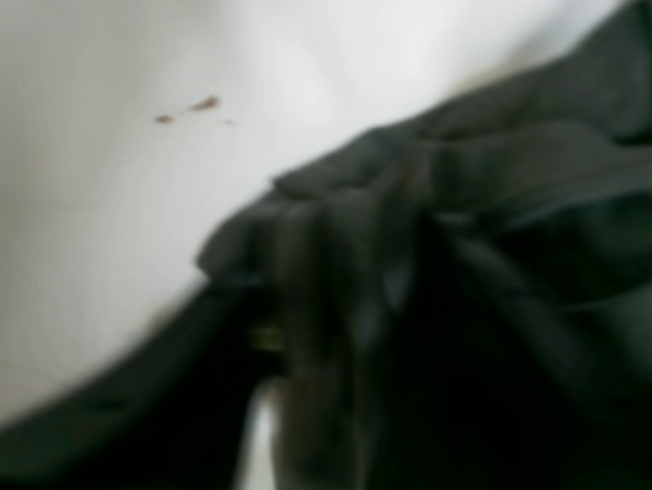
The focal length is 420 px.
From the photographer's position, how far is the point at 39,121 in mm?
170

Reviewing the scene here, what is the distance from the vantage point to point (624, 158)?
0.435ft

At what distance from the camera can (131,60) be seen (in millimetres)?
171

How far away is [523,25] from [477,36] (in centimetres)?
1.9

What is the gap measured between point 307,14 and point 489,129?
8.5 cm

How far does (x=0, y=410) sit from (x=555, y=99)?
21.8 centimetres

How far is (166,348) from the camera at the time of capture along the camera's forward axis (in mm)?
70

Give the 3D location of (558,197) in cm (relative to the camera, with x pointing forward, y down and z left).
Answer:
(12.9, -1.6, -7.5)

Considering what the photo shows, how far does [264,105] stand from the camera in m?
0.161

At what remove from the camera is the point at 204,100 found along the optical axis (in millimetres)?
164

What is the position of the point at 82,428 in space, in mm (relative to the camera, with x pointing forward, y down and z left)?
(54, 22, 30)

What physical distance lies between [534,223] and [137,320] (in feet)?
0.451

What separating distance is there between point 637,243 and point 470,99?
7.5 centimetres

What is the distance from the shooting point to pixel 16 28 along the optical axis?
0.179m

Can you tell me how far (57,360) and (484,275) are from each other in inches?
5.75

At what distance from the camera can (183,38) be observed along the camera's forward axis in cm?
17.0

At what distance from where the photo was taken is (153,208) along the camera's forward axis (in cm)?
15.8

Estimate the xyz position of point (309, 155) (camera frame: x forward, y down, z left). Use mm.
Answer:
(156, -33, 6)
